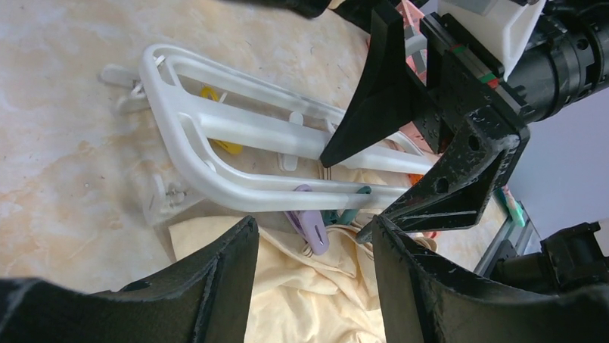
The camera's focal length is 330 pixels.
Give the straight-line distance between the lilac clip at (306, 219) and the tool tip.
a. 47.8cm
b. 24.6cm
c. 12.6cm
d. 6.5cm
d
